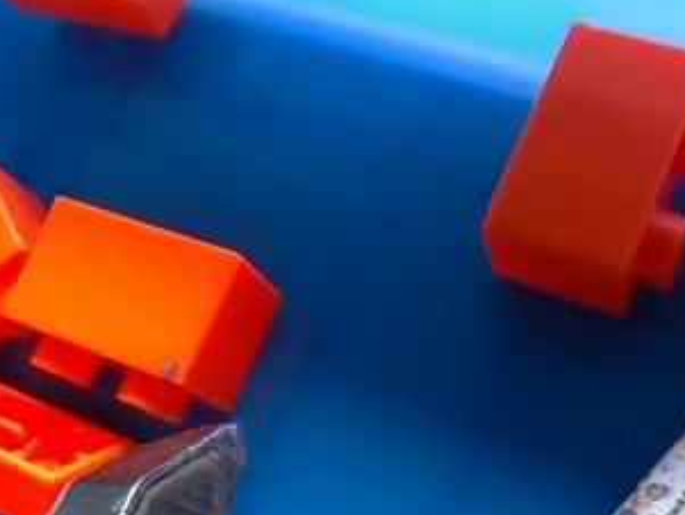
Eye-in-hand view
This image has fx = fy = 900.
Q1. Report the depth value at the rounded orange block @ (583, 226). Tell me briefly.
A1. The range from the camera to the rounded orange block @ (583, 226) is 11.9 cm.

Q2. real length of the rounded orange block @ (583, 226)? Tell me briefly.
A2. The longest visible dimension of the rounded orange block @ (583, 226) is 3.7 cm.

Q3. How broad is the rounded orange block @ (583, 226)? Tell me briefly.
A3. In reality, the rounded orange block @ (583, 226) is 2.2 cm wide.

